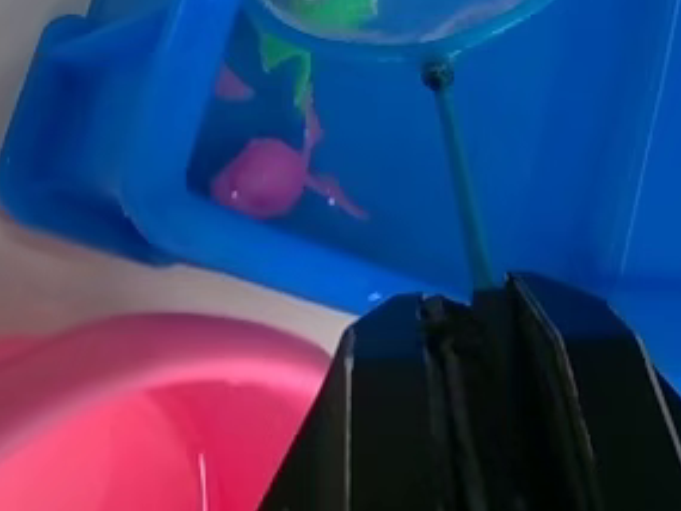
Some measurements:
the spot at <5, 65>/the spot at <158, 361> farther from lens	the spot at <5, 65>
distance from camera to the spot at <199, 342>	163 mm
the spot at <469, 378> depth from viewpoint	72 mm
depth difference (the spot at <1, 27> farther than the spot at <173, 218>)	58 mm
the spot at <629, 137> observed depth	291 mm
